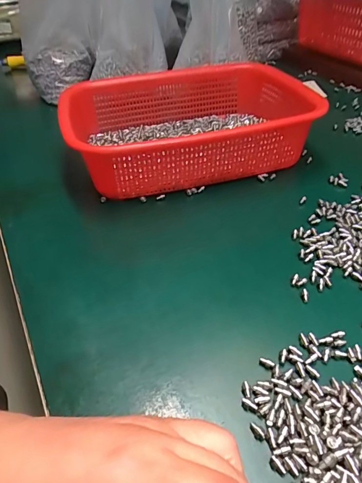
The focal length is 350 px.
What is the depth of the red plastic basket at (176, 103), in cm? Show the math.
Endpoints: (63, 140), (329, 106)
Physical size ≈ 33.3 cm
Apparent size = √((329 - 63)² + (140 - 106)²) = 268 px
Depth = focal length · physical size / apparent size = 350 · 33.3 / 268 = 43.5 cm
